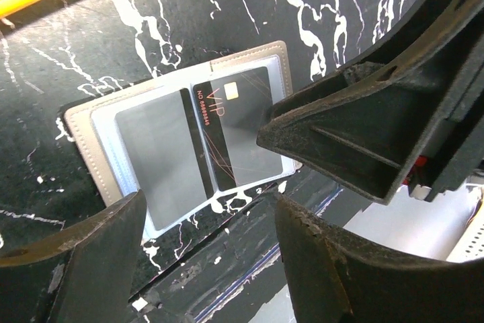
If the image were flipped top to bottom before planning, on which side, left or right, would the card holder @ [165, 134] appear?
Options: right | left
left
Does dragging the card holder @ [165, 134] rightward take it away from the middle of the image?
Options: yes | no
no
